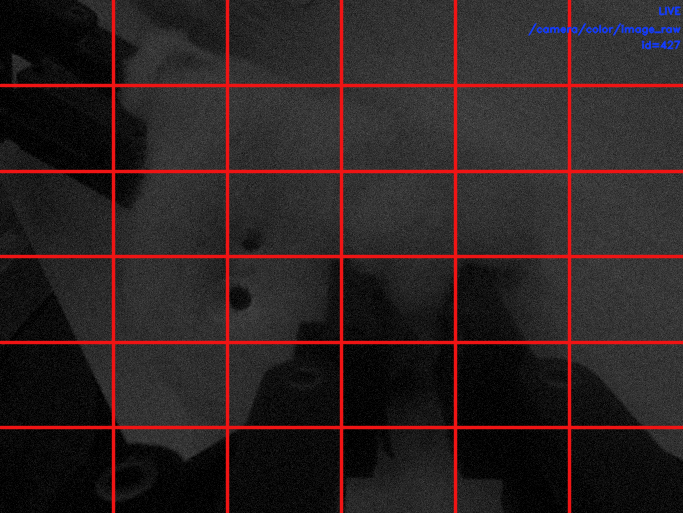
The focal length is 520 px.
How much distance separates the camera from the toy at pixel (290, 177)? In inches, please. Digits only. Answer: 3.6
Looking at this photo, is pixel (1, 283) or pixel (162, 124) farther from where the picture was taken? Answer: pixel (1, 283)
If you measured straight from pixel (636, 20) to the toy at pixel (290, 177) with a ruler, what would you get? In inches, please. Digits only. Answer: 4.6
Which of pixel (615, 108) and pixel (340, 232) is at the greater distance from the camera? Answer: pixel (615, 108)
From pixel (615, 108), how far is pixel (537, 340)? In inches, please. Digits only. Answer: 2.6
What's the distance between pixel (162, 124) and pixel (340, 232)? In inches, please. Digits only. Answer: 1.6
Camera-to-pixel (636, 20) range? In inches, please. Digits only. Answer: 5.6
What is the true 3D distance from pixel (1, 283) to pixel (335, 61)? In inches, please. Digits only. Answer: 51.4
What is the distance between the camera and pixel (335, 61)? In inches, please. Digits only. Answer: 7.3
